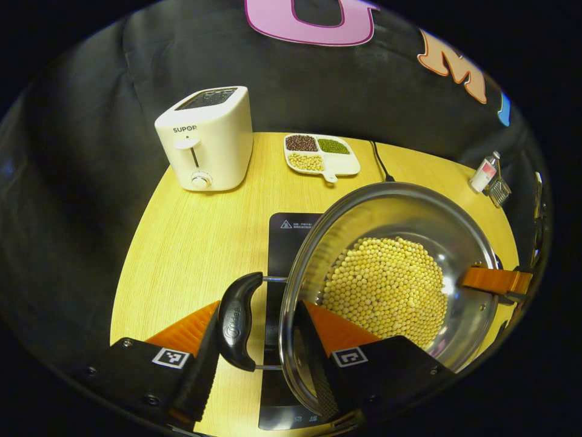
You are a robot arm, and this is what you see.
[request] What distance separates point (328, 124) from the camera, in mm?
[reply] 427 millimeters
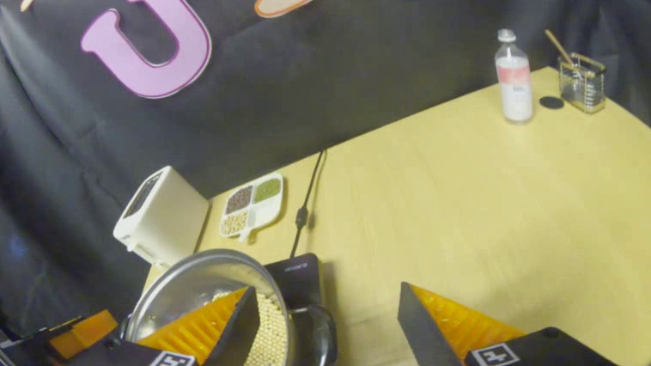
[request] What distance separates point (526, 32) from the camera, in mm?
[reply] 420 millimeters
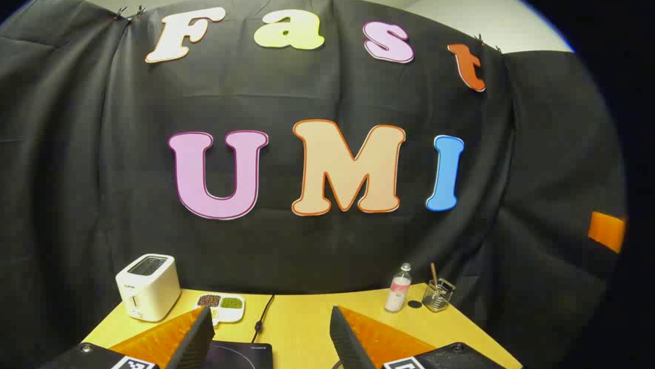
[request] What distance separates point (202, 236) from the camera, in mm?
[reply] 635 millimeters
